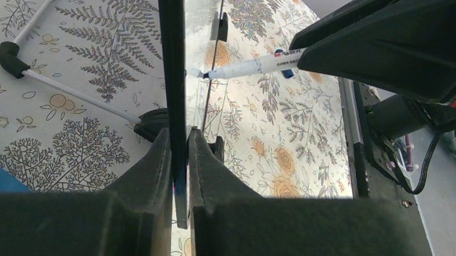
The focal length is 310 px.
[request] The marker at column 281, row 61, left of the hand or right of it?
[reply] Right
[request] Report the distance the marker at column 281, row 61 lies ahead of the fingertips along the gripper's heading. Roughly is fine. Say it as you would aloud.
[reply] Four centimetres
